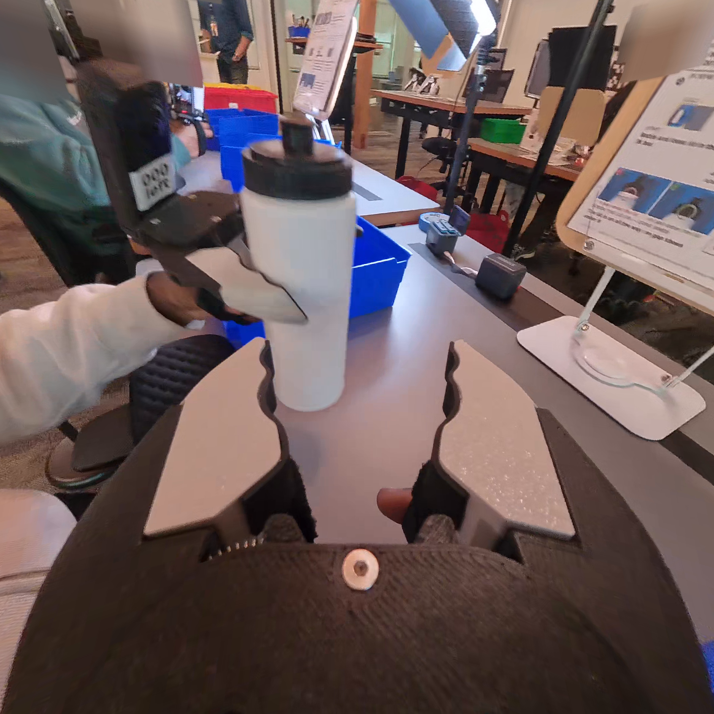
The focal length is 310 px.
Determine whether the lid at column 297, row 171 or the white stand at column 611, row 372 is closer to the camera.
The lid.
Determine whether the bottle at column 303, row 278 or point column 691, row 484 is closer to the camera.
The bottle at column 303, row 278.
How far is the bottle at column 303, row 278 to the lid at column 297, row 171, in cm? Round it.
6 centimeters.
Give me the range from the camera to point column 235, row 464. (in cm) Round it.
7 centimeters.
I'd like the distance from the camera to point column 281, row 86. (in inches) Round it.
184 inches.
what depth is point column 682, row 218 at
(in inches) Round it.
13 inches.
